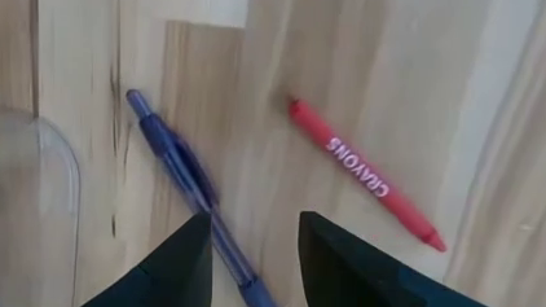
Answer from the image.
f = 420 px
Operator: How far into the scene is the red crayon, counting from the camera in cm? Just the number.
Robot: 17.2
Operator: At which pixel can you see a can, and how far away, in cm?
Robot: not in the image
Operator: In the approach direction, what's the distance between the fingertips and the blue pen at (230, 253) in cm? Just the number.
Robot: 7.0
